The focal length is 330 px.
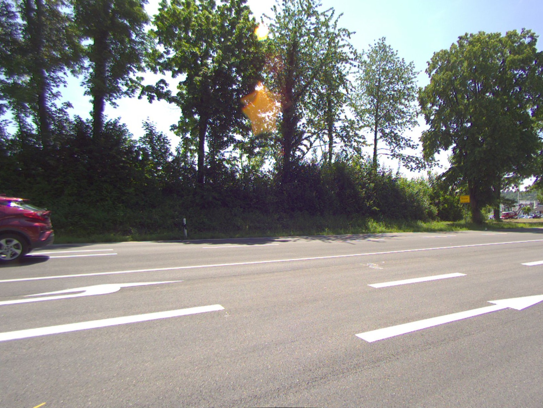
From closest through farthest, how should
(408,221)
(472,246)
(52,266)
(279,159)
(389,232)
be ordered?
(52,266) → (472,246) → (389,232) → (279,159) → (408,221)

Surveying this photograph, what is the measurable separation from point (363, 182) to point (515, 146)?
1452 centimetres

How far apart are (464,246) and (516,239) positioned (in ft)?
17.9

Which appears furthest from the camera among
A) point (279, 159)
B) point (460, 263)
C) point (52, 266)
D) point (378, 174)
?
point (378, 174)

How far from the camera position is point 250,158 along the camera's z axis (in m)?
25.8

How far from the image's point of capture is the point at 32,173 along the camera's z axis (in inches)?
639

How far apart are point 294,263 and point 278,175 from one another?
1644 cm

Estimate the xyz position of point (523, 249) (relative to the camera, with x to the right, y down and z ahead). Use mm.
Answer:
(9012, 1558, 11579)

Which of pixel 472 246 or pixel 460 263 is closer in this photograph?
pixel 460 263

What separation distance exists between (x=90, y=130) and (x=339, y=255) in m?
15.7

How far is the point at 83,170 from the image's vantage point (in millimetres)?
17361

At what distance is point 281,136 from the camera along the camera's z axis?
2619 centimetres

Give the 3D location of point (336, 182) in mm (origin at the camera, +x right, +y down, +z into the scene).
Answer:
(5218, -1631, 26636)

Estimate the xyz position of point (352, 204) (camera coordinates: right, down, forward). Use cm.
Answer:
(656, 7, 2675)

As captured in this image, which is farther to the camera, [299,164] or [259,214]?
[299,164]

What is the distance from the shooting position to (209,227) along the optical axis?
18.9m

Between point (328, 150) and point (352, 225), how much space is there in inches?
239

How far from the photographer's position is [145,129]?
2004 cm

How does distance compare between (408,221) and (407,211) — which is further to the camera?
(407,211)

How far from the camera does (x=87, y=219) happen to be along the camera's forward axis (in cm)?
871

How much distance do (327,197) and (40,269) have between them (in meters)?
20.8

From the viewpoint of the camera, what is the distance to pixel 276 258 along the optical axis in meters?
9.11

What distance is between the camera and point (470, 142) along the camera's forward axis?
29.9 meters
